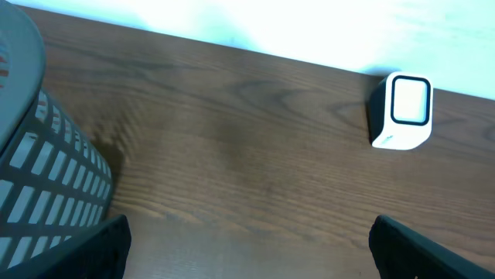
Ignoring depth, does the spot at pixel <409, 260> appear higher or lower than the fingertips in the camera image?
lower
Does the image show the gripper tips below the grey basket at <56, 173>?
yes
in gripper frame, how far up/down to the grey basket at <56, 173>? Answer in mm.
55 millimetres down
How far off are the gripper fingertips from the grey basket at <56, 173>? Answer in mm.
217 millimetres
